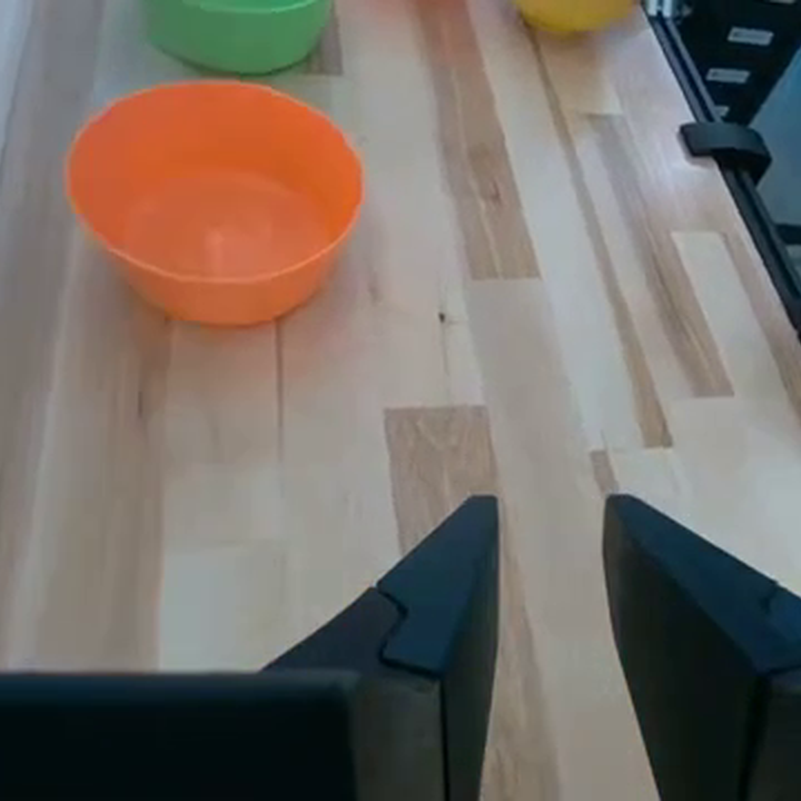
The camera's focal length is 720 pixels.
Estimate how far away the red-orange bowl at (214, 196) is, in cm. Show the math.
Real span ≈ 12.0 cm
Opposite edges: (136, 91), (312, 295)
Span in pixels = sqrt((312 - 136)^2 + (295 - 91)^2) = 269 px
Distance = focal length * real span / span in pixels = 720 * 12.0 / 269 = 32.1 cm
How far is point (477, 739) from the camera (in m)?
0.080
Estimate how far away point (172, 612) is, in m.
0.252
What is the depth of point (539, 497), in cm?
30.9
